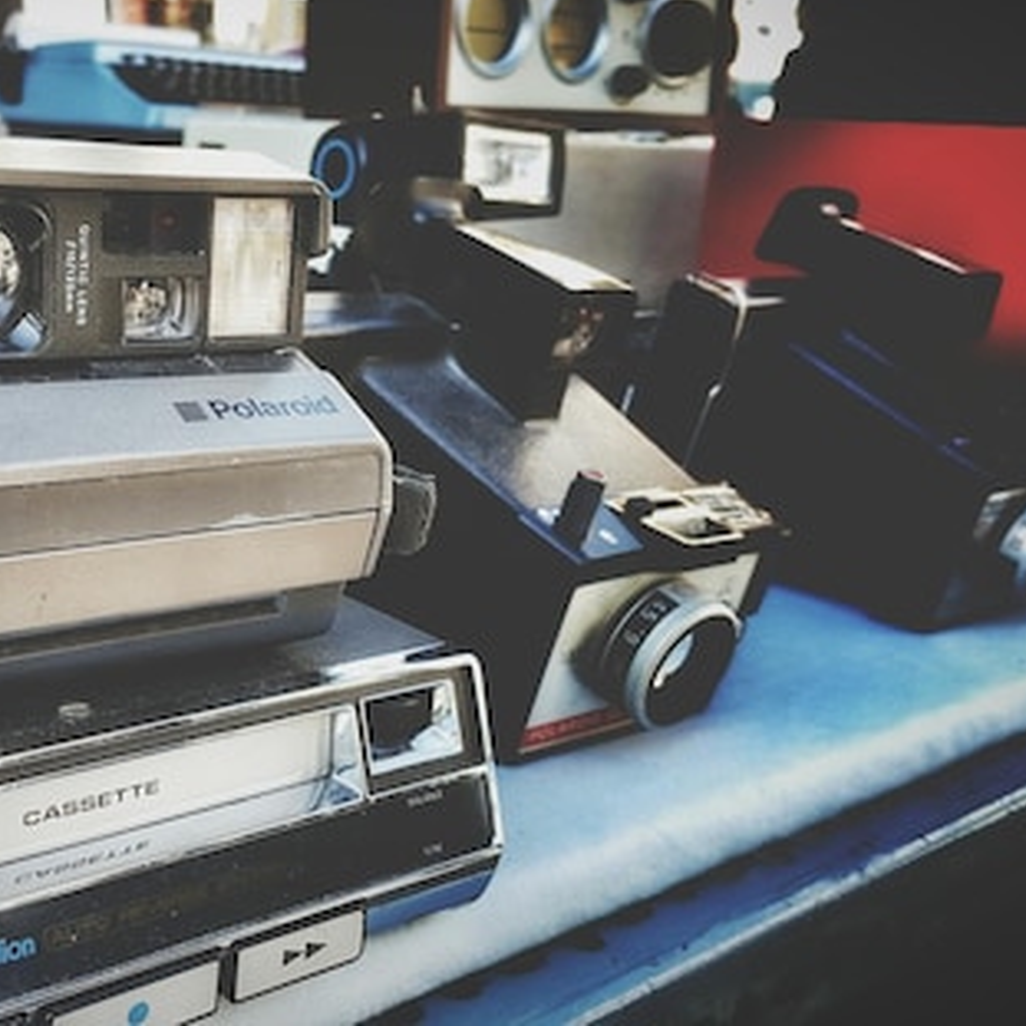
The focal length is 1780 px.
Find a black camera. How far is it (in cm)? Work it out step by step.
Pixel: (536, 483)
Endpoints: (390, 212), (661, 720)
Size in pixels = √((661 - 390)² + (720 - 212)²) = 576 px
Real size ≈ 13.4 cm
Depth = focal length × real size / size in pixels = 1780 × 13.4 / 576 = 41.4 cm
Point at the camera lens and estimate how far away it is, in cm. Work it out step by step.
Pixel: (664, 654)
Endpoints: (608, 697), (724, 605)
Size in pixels = √((724 - 608)² + (697 - 605)²) = 148 px
Real size ≈ 3.3 cm
Depth = focal length × real size / size in pixels = 1780 × 3.3 / 148 = 39.7 cm
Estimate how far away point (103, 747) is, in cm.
29.4
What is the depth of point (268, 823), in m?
0.313
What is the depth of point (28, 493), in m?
0.282
